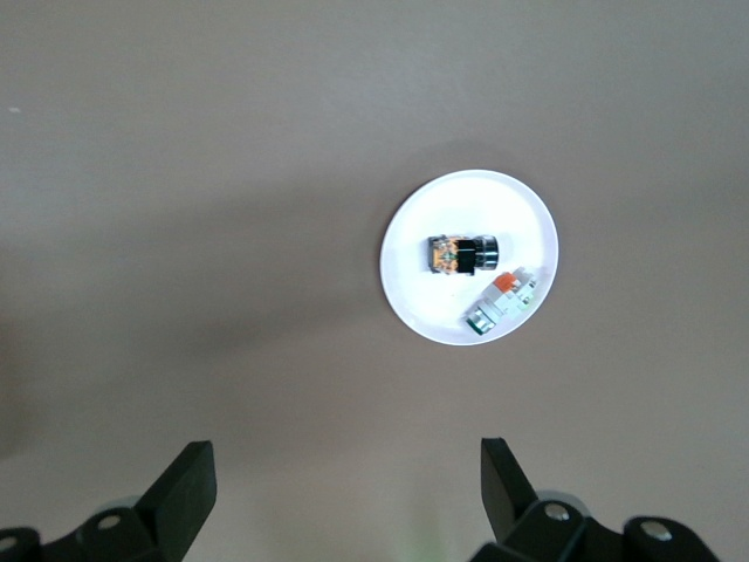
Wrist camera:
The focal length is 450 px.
Q1. The white plate width in inches? Answer in a sentence.
A1. My estimate is 7.4 inches.

Q2. Tell me the distance from the viewpoint to the white plate. Report lengths in inches. Tell me briefly.
A2. 18.1 inches, roughly.

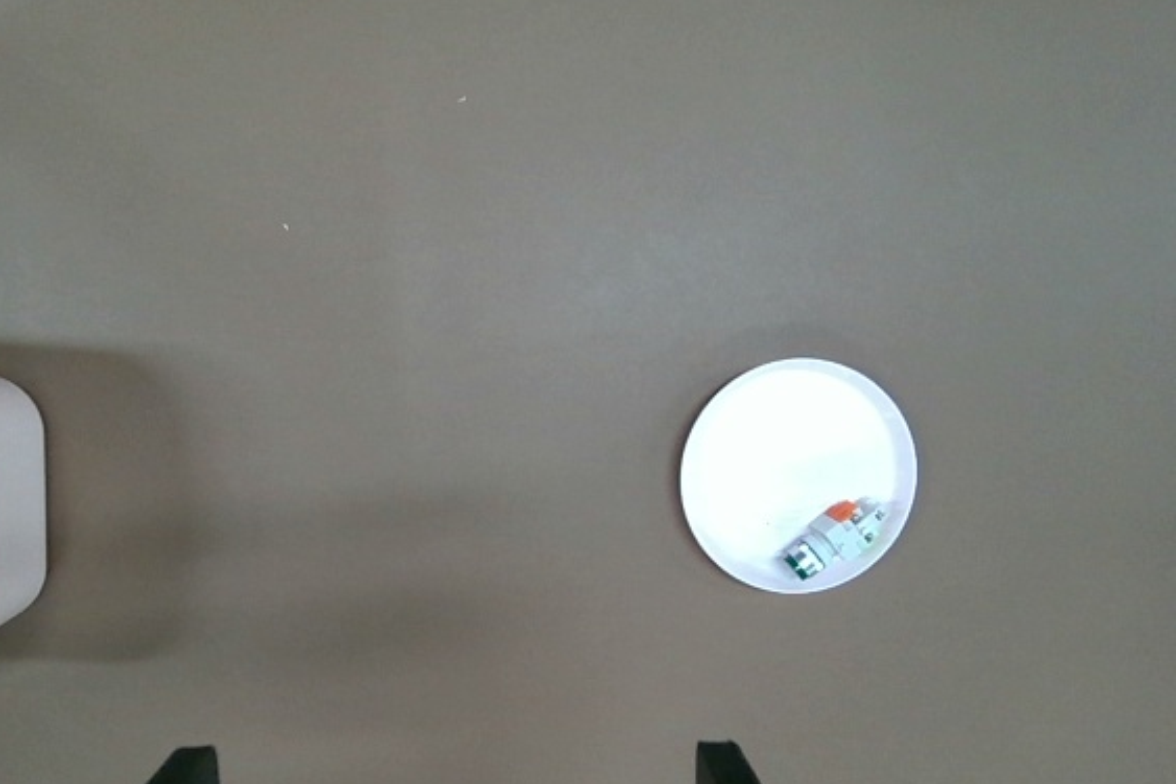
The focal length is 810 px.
Q3. Tell me the distance from the viewpoint to the white plate. Report lengths in inches. Tell me briefly.
A3. 25.2 inches, roughly.

